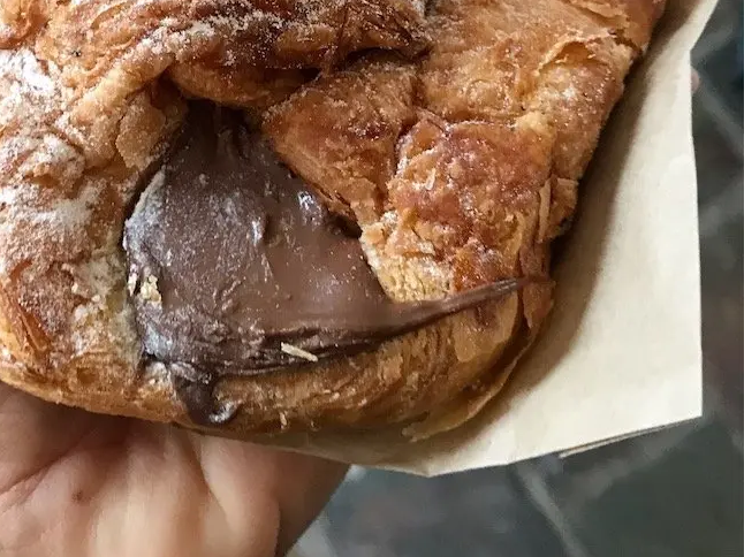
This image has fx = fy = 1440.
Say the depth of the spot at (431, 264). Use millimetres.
It's about 222 mm away.
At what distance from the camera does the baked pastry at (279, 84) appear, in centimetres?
Roughly 22.6 cm.
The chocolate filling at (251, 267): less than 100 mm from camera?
no
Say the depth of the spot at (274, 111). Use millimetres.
228 mm, roughly.
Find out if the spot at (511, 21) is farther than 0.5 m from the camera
no
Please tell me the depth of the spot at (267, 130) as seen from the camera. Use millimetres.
Estimated at 228 mm.
